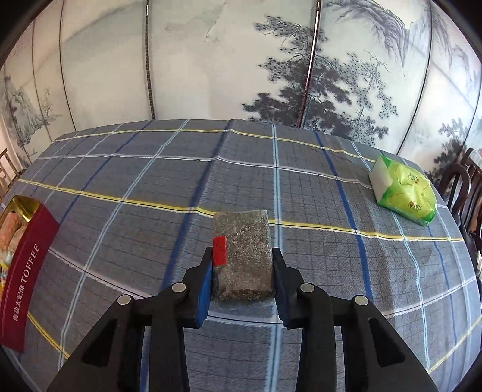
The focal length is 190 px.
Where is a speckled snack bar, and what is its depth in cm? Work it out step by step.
Position in the image: (241, 256)
Edge pixels: (212, 256), (271, 255)
Size in the image = √((271 − 212)² + (256 − 255)²) = 59 px
Real size ≈ 3.4 cm
Distance = focal length × real size ÷ size in the image = 190 × 3.4 ÷ 59 = 10.9 cm
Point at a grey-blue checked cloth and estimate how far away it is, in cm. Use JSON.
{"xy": [316, 193], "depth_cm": 25.1}
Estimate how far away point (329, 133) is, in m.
0.542
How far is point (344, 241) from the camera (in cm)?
19.2
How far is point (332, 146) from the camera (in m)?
0.361
